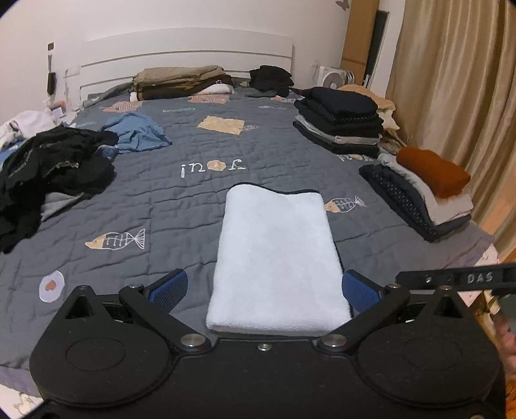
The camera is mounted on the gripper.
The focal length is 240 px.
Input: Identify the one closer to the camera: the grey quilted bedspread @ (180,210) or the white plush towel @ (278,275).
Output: The white plush towel sits closer.
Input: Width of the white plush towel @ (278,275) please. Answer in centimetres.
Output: Around 21.0 cm across.
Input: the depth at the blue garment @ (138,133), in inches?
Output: The camera is 30.6 in from the blue garment @ (138,133).
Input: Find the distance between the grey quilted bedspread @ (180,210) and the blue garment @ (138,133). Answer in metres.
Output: I get 0.469 m.
